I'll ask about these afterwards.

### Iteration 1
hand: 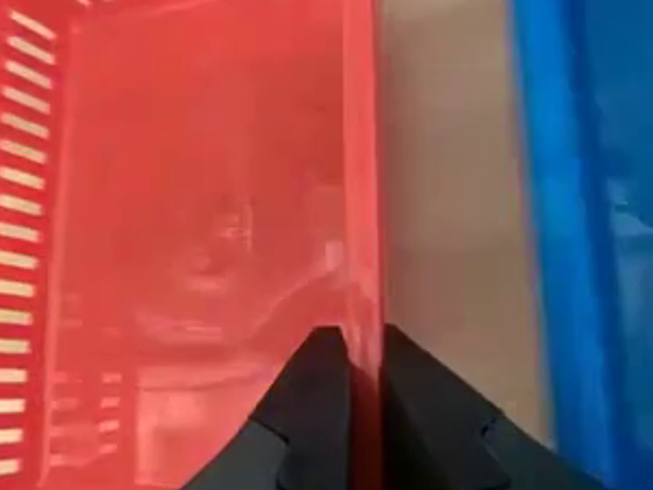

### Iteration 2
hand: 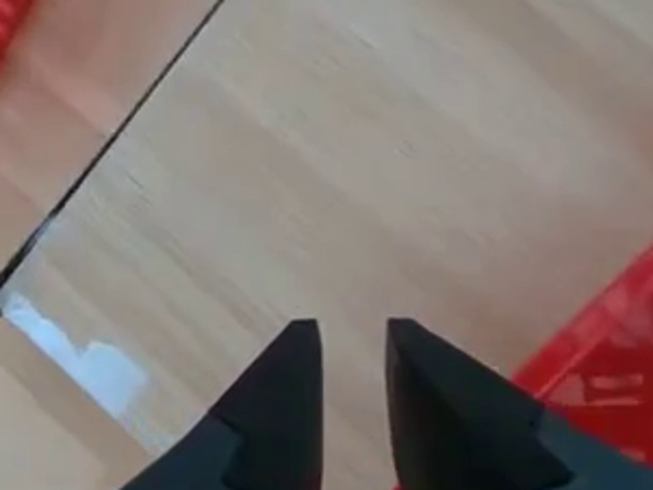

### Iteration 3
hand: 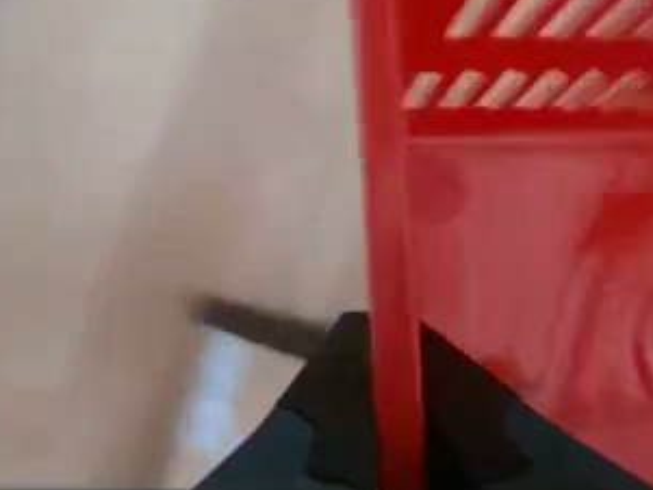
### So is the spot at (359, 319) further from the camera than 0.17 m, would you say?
no

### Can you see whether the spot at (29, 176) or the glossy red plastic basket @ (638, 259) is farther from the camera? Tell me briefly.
the spot at (29, 176)

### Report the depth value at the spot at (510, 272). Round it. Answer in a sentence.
The depth is 0.16 m.

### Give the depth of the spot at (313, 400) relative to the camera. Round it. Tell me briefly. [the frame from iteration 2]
Depth: 0.08 m.

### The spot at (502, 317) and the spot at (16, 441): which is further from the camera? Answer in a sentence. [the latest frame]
The more distant is the spot at (16, 441).

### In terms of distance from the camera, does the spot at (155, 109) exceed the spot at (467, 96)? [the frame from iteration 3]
yes

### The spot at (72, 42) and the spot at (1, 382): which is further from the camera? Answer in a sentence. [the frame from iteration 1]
The spot at (72, 42) is more distant.

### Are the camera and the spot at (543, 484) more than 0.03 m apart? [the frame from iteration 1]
yes

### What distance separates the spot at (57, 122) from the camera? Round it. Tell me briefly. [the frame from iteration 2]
Depth: 0.23 m.

